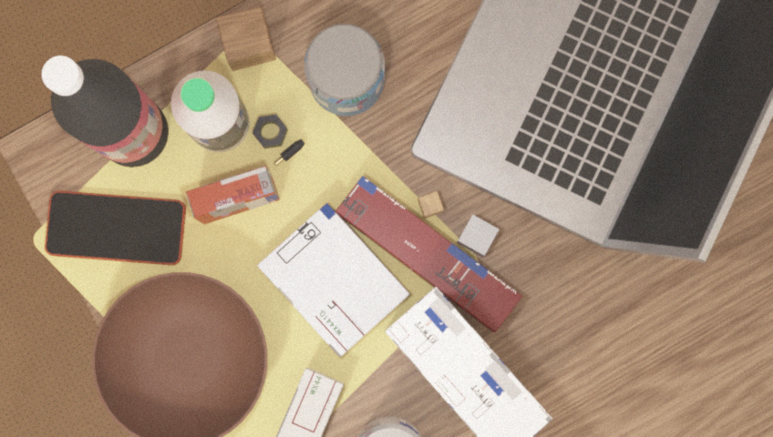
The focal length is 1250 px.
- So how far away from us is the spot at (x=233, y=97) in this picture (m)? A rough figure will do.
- 1.2 m
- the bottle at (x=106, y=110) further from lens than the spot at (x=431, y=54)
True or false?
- false
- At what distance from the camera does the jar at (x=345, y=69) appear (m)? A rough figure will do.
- 1.2 m
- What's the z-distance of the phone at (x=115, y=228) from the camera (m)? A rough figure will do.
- 1.3 m
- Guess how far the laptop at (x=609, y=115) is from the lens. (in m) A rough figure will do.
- 1.3 m
